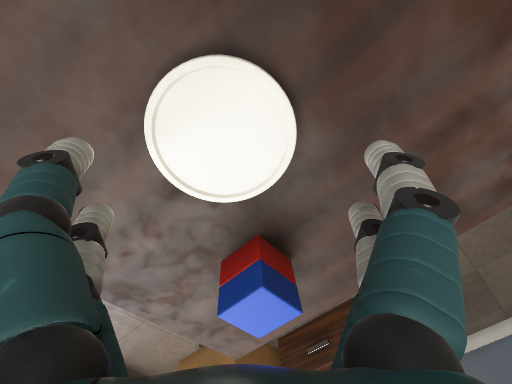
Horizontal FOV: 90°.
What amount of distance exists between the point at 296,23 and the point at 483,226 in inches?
70.82

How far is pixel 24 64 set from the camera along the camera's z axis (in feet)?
0.505

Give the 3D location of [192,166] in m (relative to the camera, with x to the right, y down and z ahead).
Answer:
(-0.047, -0.019, 0.188)

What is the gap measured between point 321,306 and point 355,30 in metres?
0.274

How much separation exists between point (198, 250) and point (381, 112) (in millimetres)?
191

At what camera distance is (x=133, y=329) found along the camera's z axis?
67.91 inches

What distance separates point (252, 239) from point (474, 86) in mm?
202

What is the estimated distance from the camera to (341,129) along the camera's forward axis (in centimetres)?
18.8

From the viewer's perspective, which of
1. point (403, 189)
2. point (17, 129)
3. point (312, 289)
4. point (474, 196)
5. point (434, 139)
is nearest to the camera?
point (403, 189)

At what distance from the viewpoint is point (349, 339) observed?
0.154 feet

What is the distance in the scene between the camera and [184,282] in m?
0.264

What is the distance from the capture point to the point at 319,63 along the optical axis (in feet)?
0.537

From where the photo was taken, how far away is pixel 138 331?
1740mm

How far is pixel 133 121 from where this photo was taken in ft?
0.576

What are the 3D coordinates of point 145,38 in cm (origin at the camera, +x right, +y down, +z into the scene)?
(-6.5, -9.0, 15.1)

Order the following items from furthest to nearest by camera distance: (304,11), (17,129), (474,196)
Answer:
(474,196) → (17,129) → (304,11)

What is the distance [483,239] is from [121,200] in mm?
1923

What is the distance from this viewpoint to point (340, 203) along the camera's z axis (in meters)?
0.223

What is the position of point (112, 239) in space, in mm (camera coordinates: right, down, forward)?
(-128, 42, 228)

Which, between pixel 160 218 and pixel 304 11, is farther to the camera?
pixel 160 218

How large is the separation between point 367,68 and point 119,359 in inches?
7.67

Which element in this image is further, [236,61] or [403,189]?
[236,61]

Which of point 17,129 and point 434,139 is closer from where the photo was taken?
point 17,129
